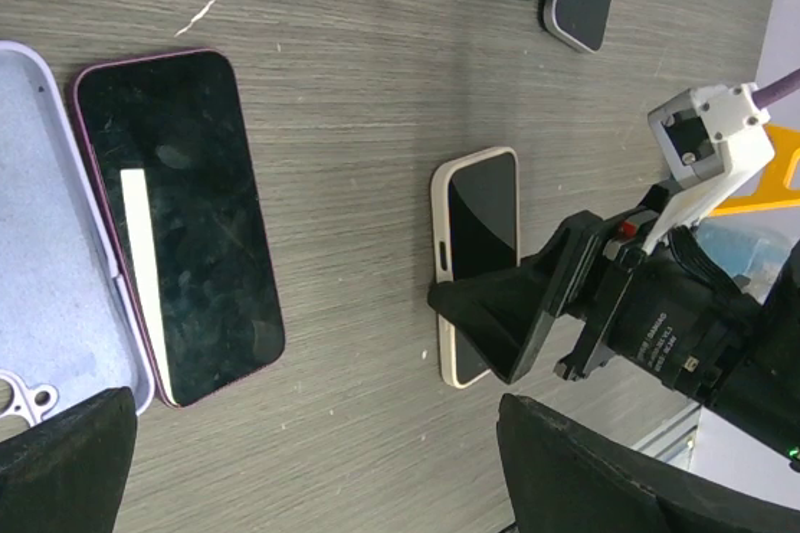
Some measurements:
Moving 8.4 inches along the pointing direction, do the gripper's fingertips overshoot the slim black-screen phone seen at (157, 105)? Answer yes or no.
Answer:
yes
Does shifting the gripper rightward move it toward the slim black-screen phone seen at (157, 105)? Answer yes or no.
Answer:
no
